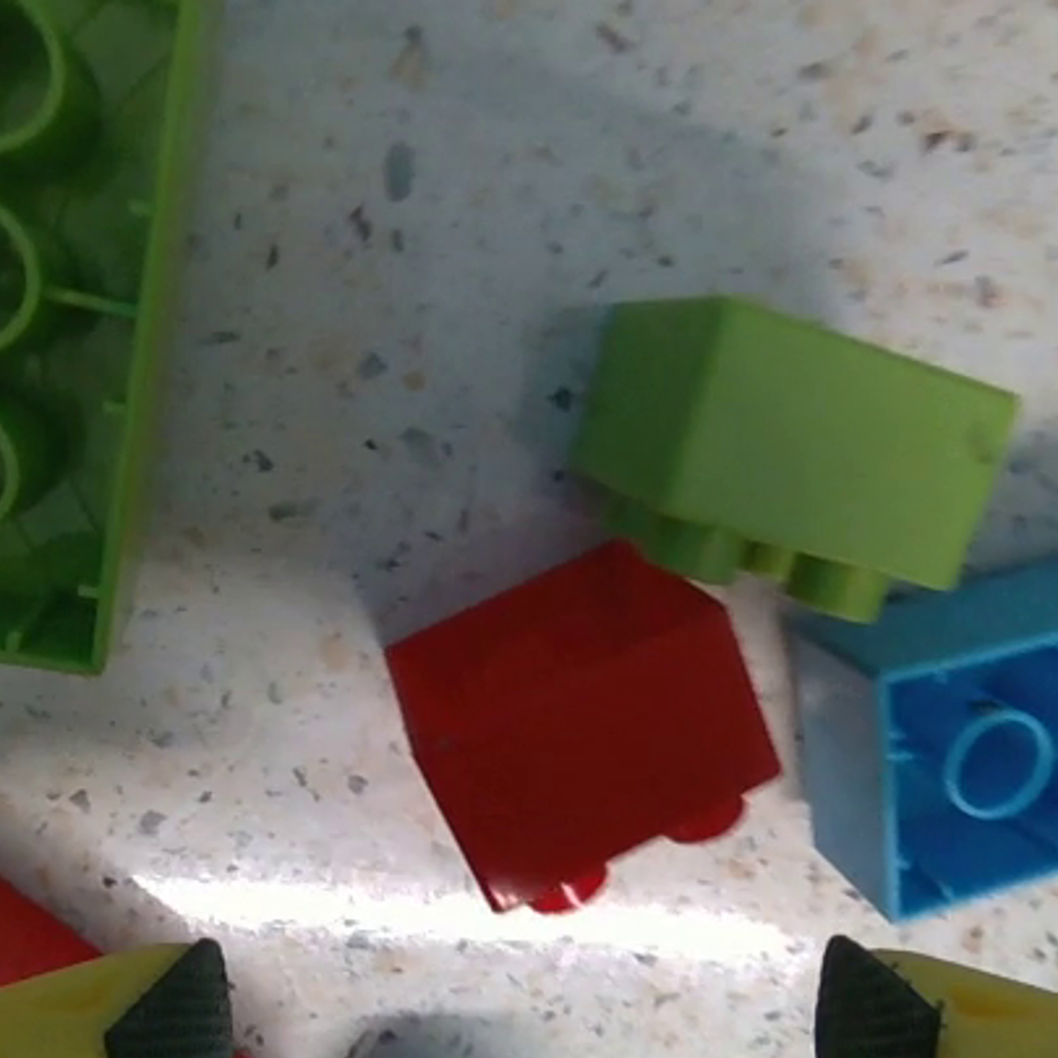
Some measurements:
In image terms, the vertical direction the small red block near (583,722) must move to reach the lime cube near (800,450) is up.
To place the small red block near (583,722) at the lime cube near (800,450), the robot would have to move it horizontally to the right in the image.
